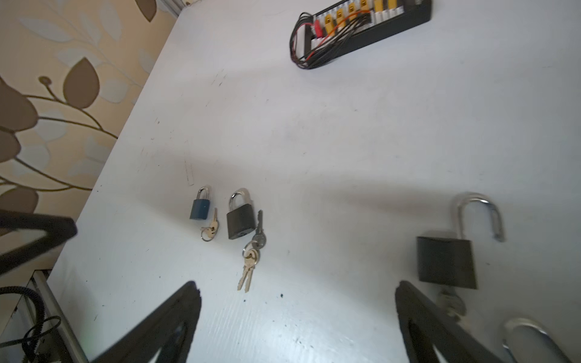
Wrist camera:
Q: how big is the padlock seen at x=241, y=221 lengthwise
Give it in mm. Reply in plain English.
A: Probably 57 mm.
